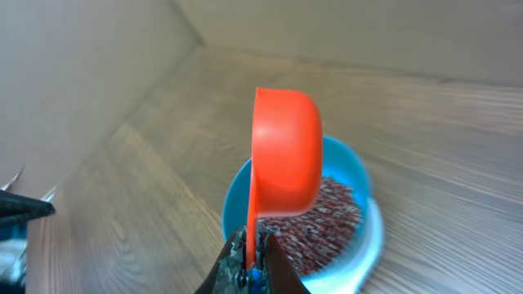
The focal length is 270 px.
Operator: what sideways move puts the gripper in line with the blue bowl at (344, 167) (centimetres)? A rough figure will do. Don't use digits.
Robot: right: ten centimetres
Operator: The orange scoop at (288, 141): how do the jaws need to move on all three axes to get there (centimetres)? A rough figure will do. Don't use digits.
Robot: right: one centimetre, up: three centimetres, forward: two centimetres
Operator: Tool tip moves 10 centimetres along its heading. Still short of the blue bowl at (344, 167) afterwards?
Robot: yes
